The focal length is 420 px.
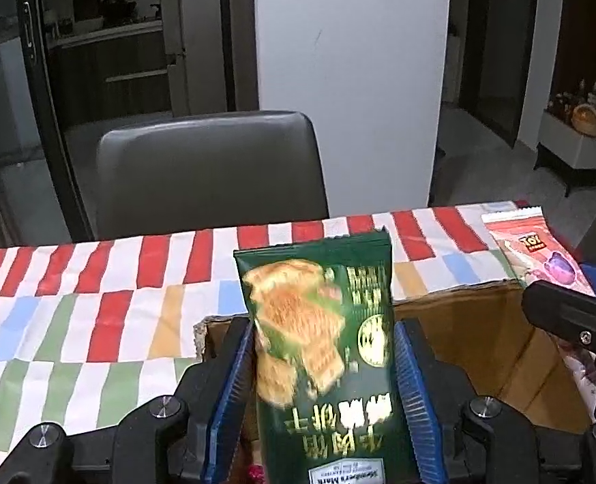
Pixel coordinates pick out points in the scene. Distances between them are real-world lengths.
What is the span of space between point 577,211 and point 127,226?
2.21 metres

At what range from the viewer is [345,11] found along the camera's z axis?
1091mm

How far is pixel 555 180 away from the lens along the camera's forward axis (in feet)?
7.26

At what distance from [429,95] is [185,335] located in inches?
46.14

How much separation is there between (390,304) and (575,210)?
7.724ft

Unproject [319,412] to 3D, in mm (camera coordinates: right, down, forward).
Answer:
(6, 48, 111)

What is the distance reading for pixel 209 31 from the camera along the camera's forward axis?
1224 mm

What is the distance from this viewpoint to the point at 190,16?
1237mm

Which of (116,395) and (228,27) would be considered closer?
(116,395)

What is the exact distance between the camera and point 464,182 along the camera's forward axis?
2202mm

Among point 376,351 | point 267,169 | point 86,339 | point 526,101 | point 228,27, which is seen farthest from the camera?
point 526,101

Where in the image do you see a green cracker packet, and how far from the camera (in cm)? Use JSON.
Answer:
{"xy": [330, 373], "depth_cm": 11.6}

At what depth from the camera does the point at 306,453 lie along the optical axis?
0.11 m

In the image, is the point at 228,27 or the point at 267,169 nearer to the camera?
the point at 267,169

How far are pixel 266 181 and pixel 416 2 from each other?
33.82 inches

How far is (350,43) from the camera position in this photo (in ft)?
3.78

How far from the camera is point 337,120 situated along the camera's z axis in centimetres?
129.6

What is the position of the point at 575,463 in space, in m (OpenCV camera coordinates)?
(0.054, 0.045, 0.061)

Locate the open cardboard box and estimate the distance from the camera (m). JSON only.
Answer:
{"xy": [473, 318], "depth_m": 0.249}
